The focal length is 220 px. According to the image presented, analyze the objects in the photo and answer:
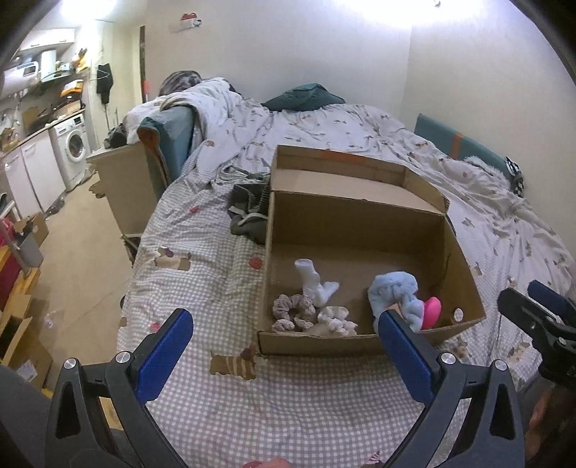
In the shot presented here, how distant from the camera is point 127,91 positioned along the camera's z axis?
6.732ft

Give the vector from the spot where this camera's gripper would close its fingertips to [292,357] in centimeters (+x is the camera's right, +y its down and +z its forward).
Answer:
(0.9, 9.9, 10.9)

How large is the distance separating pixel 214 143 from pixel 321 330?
611 mm

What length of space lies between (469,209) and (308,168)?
0.558 m

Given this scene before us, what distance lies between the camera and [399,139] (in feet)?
3.512

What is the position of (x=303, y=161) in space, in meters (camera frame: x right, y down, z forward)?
(0.036, -0.168, 0.425)

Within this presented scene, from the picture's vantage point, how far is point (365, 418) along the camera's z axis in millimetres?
174

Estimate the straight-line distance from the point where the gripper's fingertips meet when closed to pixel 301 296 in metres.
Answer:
0.154

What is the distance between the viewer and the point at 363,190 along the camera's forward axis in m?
0.329

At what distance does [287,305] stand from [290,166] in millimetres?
279

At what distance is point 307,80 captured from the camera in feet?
4.214

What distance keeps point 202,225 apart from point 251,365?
0.278 m

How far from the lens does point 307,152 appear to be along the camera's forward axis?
418 millimetres

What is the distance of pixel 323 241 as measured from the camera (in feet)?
1.149

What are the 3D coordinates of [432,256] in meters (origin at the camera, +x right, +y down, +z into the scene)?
(0.251, 0.020, 0.321)

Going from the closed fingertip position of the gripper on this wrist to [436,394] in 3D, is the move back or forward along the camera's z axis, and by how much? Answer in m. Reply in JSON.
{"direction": "back", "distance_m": 0.085}

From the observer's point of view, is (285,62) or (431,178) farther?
(285,62)

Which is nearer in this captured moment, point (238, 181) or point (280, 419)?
point (280, 419)

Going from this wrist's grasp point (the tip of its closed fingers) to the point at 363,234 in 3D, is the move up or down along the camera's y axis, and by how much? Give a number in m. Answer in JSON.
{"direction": "up", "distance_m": 0.051}

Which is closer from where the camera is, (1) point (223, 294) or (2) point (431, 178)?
(1) point (223, 294)

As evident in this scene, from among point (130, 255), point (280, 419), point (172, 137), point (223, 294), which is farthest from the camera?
point (130, 255)

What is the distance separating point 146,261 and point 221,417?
29.6 centimetres

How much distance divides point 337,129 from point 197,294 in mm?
1101

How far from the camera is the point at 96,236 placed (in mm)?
1063

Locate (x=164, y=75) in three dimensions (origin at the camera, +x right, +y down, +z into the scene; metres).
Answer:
(-0.897, -1.253, 1.096)

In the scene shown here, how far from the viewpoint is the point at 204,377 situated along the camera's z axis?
0.212m

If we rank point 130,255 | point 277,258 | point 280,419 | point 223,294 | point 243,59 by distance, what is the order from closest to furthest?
point 280,419 < point 223,294 < point 277,258 < point 130,255 < point 243,59
